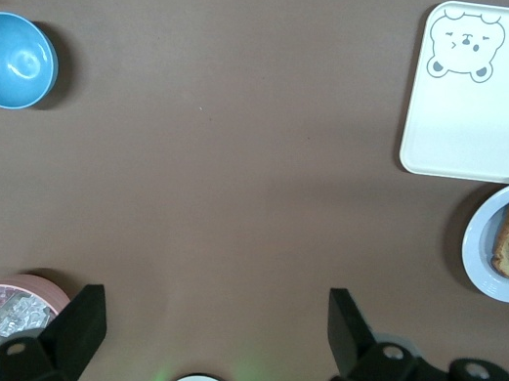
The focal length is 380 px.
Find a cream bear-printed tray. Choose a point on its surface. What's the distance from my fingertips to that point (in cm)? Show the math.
Where the fingertips would meet: at (217, 307), depth ≈ 16.4 cm
Cream bear-printed tray: at (478, 123), depth ≈ 60.6 cm
Ahead = object depth - fingertip depth = 60.6 - 16.4 = 44.2 cm
Right of the fingertips ≈ 39.2 cm
Down from the fingertips ≈ -12.8 cm
Distance = √(ahead² + right² + down²) = √(44.2² + 39.2² + (-12.8)²) = 60.4 cm
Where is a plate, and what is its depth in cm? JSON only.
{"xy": [483, 229], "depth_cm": 62.0}
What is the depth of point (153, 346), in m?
0.70
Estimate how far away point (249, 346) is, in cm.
69.9
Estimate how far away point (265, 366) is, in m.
0.71
